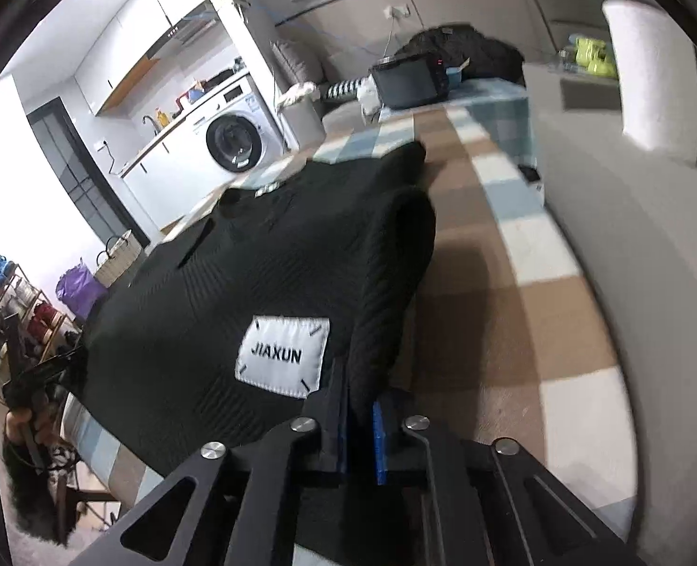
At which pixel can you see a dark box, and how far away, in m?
(409, 84), 0.855 m

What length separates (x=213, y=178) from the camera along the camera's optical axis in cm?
218.8

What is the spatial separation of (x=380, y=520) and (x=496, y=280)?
0.144 m

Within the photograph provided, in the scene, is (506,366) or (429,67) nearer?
(506,366)

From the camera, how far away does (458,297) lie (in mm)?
164

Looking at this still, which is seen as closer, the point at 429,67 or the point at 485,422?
the point at 485,422

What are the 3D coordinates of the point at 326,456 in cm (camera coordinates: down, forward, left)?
(4.6, 6.7, 0.6)

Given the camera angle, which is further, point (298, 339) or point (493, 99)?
point (493, 99)

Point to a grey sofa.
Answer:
(627, 235)

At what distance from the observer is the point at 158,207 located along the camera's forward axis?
8.322ft

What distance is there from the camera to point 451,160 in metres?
0.298

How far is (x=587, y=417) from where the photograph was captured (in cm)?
8.4

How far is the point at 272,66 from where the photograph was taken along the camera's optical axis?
150.6cm

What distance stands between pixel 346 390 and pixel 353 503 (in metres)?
0.050

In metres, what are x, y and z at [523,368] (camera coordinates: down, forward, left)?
(0.041, 0.117, -0.084)

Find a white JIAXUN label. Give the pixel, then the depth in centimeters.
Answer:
(282, 357), 15.6 centimeters

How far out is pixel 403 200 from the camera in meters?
0.157

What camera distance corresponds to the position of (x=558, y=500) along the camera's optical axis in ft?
0.130

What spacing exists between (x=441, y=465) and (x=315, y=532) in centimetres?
7.4

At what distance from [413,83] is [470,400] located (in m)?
1.084
